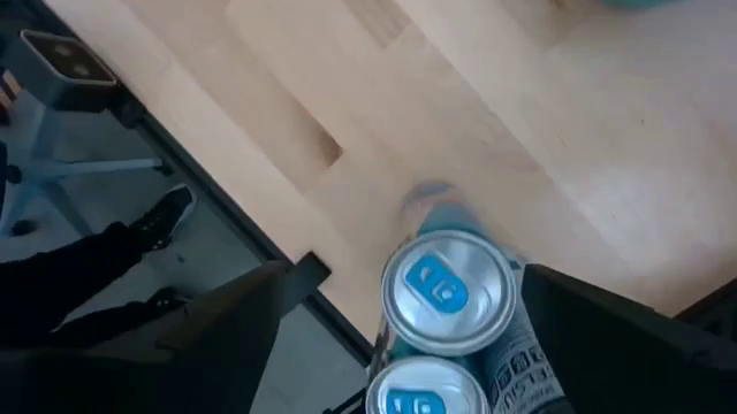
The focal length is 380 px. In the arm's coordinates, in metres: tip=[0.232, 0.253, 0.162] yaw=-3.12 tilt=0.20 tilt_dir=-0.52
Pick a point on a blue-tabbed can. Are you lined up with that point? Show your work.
Blue-tabbed can: at (443, 288)
Where the gripper would land: (413, 234)
Gap right in the image ~ 0.013 m
Gap up in the image ~ -0.020 m
Image right, in the arm's axes = (cos(yaw), sin(yaw)) = (cos(-3.12), sin(-3.12)) = (-1.000, -0.022)
Image up, in the arm's axes = (-sin(yaw), cos(yaw)) = (0.022, -1.000)
Move = gap right * image right + gap up * image up = 0.013 * (-1.000, -0.022) + (-0.020) * (0.022, -1.000) = (-0.013, 0.020) m
Target = tip + move = (0.232, 0.253) + (-0.013, 0.020) = (0.219, 0.273) m
Distance to move = sqrt((-0.013)**2 + 0.020**2) = 0.024 m
Lined up (within 0.02 m)? 0.024 >= 0.02, so no
